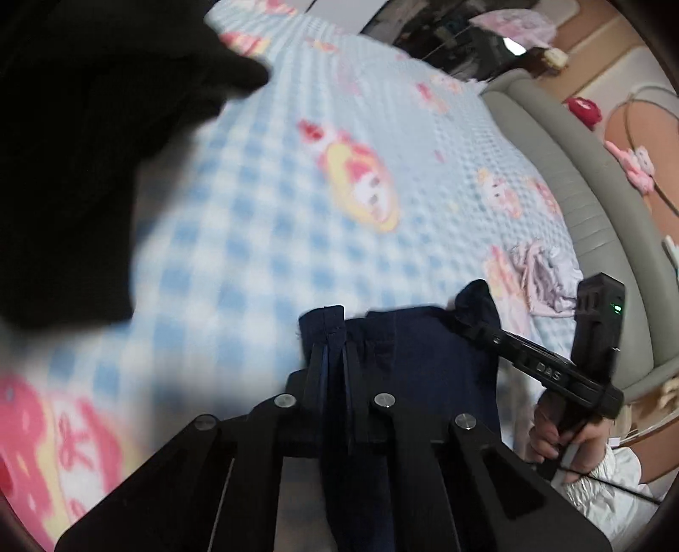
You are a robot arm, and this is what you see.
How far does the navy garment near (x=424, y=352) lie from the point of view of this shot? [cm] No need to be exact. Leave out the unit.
18

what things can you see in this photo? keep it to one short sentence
a checked blanket with cartoon prints, a navy garment, a black cloth, a grey padded bed edge, a pink plush toy and a hand holding a black gripper device.

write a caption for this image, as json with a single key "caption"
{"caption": "a gripper over dark clothing on a bed with a blue and white checked cover"}

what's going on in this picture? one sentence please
someone is using a black hand-held gripper device around a piece of navy clothing lying on a bed with a cartoon-print checked cover.

